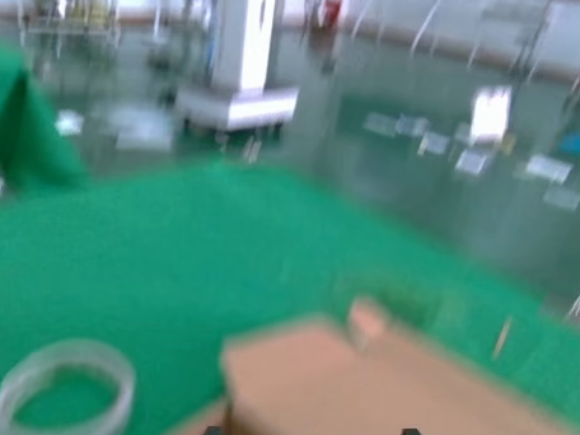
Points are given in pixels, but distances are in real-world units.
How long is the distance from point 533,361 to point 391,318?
139 mm

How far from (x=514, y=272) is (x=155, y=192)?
1.967 meters

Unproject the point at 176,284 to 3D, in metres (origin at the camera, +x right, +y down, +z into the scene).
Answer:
(-0.116, 0.068, 0.502)

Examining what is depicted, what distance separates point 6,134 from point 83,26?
13.947 feet

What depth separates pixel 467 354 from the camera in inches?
18.19

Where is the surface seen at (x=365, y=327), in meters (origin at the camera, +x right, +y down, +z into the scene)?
(0.072, 0.105, 0.468)

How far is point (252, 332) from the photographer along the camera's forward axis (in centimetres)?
45.1

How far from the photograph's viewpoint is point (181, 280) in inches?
20.01

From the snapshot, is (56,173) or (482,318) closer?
(482,318)

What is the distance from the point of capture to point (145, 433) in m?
0.339

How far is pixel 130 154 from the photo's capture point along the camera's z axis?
270.8 cm

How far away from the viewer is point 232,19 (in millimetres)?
2795

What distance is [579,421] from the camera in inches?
15.91

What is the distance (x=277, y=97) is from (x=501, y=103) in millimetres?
1669

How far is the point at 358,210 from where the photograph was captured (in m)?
0.720

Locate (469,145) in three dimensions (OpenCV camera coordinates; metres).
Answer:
(1.369, -0.543, 3.842)

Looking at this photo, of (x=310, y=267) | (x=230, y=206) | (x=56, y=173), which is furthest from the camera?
(x=56, y=173)

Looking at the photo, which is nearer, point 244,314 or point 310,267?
point 244,314

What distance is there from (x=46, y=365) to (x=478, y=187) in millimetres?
3047

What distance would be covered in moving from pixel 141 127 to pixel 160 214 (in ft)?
8.559

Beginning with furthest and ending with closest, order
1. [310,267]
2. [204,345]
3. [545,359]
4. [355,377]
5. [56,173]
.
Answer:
[56,173] → [310,267] → [545,359] → [204,345] → [355,377]

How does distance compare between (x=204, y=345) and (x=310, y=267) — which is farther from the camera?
(x=310, y=267)

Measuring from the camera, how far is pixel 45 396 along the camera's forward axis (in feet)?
1.168
